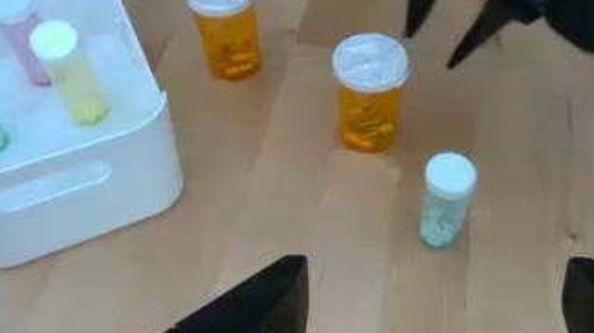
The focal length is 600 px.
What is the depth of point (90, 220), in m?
0.333
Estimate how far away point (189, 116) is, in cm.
41.0
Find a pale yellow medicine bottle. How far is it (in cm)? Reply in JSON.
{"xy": [55, 44], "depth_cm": 34.5}
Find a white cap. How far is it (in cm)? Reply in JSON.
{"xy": [369, 59], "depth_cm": 35.5}
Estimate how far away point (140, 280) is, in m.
0.335
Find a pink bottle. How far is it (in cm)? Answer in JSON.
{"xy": [11, 10], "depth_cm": 36.7}
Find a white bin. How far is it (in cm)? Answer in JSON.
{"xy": [79, 178], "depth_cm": 30.2}
